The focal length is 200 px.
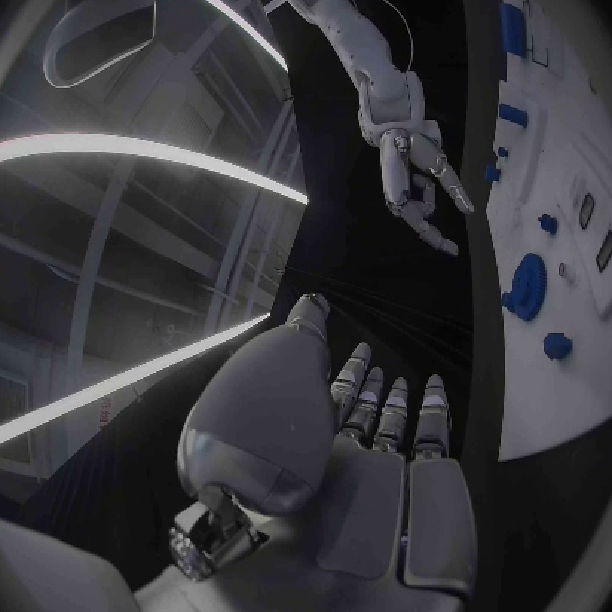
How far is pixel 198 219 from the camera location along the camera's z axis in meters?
1.983

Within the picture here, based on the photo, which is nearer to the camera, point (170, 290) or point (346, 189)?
point (346, 189)

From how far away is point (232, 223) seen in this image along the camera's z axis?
229.8cm

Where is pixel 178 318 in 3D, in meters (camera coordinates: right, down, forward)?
(-1.432, 0.108, 1.984)

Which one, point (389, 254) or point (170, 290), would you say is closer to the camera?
point (389, 254)

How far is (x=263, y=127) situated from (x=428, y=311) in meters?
2.734

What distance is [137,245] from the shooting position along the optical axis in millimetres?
1518

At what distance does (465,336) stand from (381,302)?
0.485 m

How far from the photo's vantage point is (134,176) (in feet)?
4.437

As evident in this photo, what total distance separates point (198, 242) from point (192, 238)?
0.081 metres

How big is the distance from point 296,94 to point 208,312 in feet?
6.205

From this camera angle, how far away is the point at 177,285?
190.2cm

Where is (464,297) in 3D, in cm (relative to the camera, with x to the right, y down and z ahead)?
(83.6, -3.9, 87.1)

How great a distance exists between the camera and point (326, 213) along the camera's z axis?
1491mm

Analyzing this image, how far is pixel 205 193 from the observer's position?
1995 mm

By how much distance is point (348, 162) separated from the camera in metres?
1.210

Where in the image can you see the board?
(593, 150)

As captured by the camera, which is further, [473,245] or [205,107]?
[205,107]
